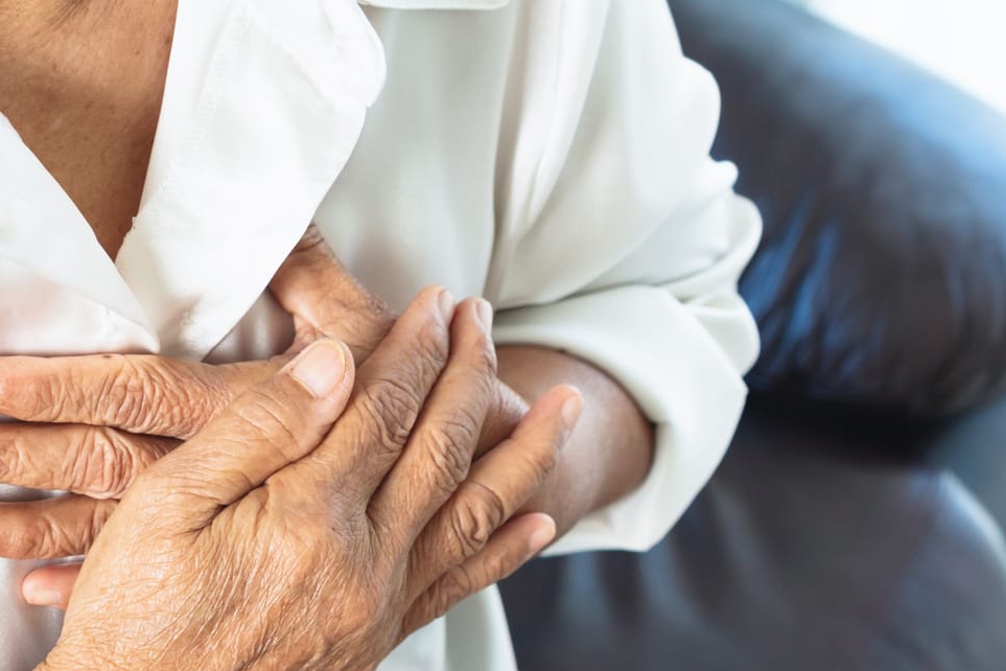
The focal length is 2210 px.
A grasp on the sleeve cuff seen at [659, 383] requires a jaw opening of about 110 millimetres.
